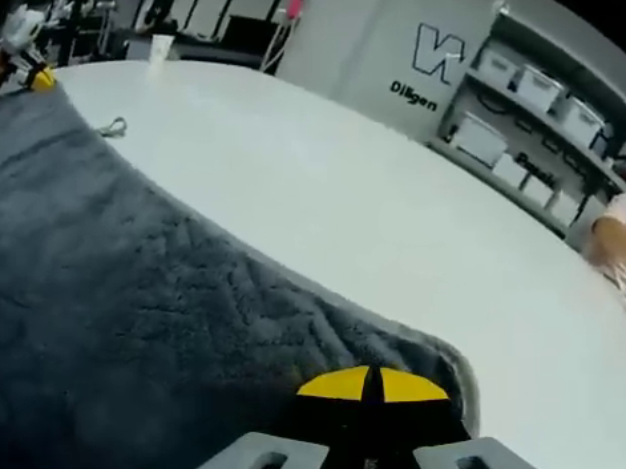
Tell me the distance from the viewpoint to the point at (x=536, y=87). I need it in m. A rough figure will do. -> Approx. 1.2m
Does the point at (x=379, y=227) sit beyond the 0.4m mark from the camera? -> No
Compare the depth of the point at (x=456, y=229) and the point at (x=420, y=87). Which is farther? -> The point at (x=420, y=87)
